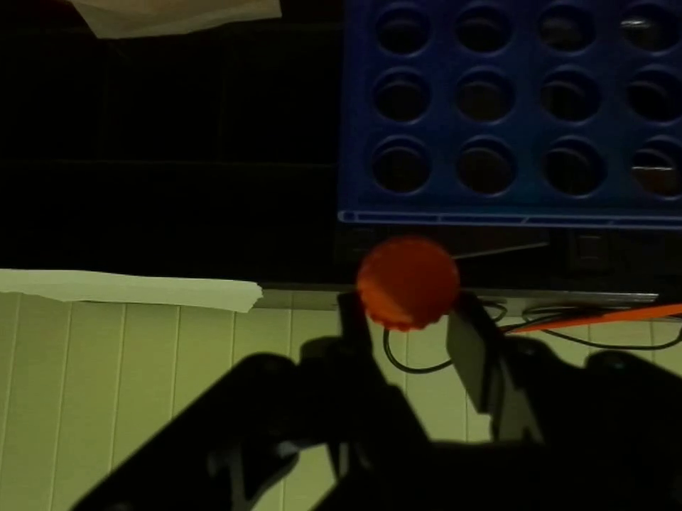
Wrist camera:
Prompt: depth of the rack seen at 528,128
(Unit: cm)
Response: Roughly 22.7cm.

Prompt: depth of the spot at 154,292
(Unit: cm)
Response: Roughly 53.5cm.

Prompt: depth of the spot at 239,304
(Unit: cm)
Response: Roughly 66.1cm.

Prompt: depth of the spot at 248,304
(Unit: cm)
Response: Roughly 65.8cm.

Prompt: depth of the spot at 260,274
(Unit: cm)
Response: Roughly 47.4cm.

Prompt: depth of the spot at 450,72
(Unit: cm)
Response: Roughly 23.3cm.

